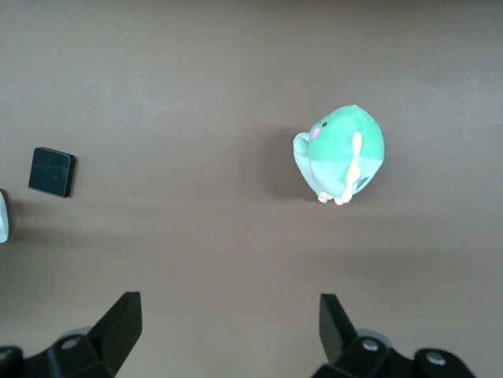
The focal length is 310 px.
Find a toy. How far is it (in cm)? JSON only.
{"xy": [339, 155], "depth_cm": 39.7}
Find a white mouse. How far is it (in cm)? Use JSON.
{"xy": [4, 220], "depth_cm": 59.4}
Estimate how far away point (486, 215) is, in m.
0.573
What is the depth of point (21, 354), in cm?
11.8
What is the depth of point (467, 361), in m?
0.610
